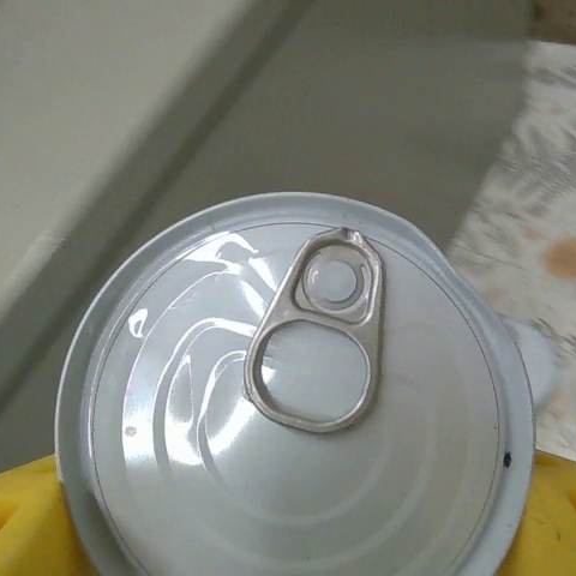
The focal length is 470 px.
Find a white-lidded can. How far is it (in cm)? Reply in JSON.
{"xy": [294, 396], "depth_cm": 7.3}
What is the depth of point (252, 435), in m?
0.073
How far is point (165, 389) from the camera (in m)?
0.076
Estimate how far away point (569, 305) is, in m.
0.415
